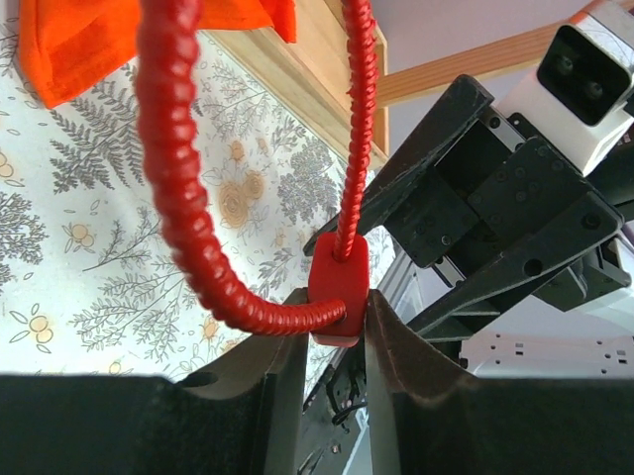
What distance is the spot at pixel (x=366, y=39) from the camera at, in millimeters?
90 mm
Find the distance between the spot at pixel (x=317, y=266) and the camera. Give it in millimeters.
134 mm
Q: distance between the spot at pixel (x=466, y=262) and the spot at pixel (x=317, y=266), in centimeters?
15.0 cm
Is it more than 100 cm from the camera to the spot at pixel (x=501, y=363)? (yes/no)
No
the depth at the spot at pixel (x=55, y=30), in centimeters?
26.6 cm
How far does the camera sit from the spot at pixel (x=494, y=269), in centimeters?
19.7 cm
